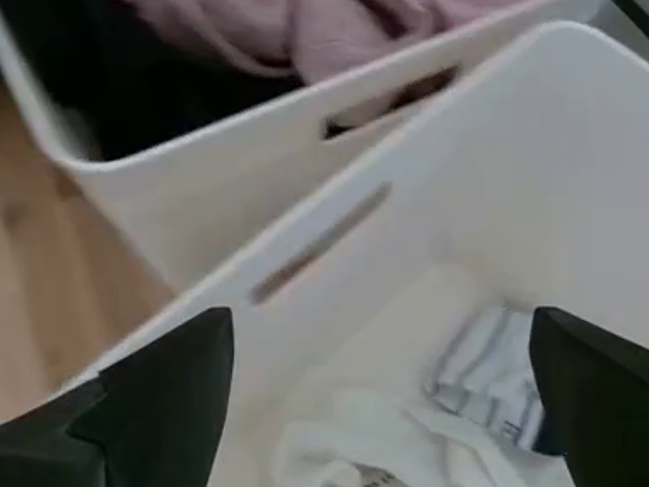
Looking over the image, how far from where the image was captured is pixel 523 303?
40.1 centimetres

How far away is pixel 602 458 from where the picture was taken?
0.083 m

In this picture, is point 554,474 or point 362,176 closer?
point 362,176

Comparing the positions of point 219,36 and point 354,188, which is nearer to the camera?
point 354,188

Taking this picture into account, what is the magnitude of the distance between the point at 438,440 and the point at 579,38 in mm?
249

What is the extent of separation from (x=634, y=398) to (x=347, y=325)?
0.291m

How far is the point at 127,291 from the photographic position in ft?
1.308

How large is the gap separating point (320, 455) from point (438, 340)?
0.116m

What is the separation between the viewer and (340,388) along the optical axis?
14.60 inches

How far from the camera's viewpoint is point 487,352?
0.384 m

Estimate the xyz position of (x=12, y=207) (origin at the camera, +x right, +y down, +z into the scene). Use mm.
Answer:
(-239, -27, 420)

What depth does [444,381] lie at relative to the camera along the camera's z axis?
37.3 cm

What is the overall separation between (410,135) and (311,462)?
0.744 ft

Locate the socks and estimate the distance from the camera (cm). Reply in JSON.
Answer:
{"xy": [499, 378], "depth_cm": 37.6}

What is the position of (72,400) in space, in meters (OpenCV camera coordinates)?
(-0.031, 0.019, 0.068)

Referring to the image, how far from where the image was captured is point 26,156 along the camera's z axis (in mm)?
439

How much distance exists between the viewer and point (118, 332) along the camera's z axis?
0.386 m
